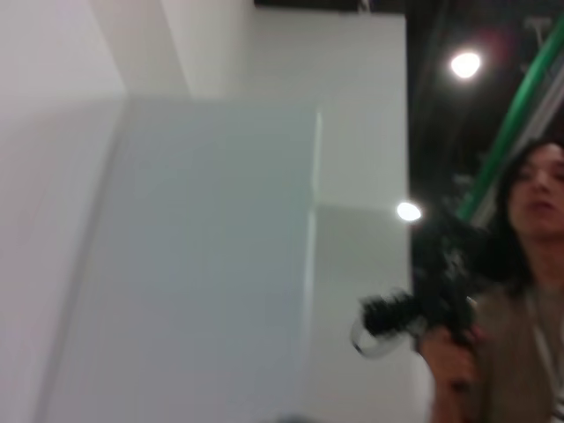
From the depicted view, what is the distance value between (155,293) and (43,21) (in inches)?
17.36

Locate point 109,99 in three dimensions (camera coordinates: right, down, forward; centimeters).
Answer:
(-31.0, -21.4, 100.7)

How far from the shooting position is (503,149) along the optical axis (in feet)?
9.859

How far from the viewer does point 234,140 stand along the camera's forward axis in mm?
1019

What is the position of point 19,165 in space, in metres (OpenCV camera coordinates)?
(-0.347, -0.066, 0.734)

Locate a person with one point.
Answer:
(529,291)

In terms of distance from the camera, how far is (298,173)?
0.975 metres

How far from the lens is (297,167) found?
0.980 metres

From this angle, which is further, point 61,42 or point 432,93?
point 432,93

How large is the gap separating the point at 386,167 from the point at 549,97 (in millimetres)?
1038

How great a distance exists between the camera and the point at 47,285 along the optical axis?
2.699 feet

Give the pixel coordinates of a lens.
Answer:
(384, 315)

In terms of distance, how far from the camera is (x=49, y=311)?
835 millimetres

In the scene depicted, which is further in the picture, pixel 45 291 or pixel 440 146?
pixel 440 146

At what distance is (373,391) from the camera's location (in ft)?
5.248

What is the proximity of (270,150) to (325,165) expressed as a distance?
1.149 metres

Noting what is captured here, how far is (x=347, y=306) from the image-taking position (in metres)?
1.772

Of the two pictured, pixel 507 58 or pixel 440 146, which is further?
pixel 440 146

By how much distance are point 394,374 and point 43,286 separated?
1.151 m
